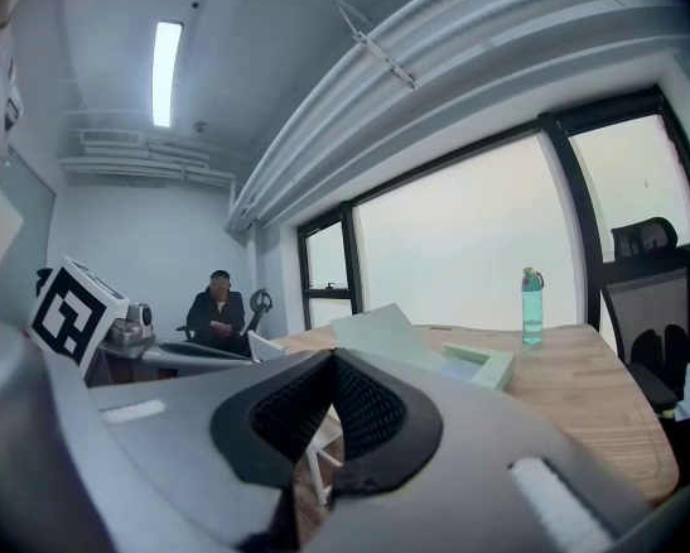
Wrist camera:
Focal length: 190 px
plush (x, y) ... not in this picture
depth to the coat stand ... no coat stand in view
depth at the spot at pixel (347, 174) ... 1.35 m
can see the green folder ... yes
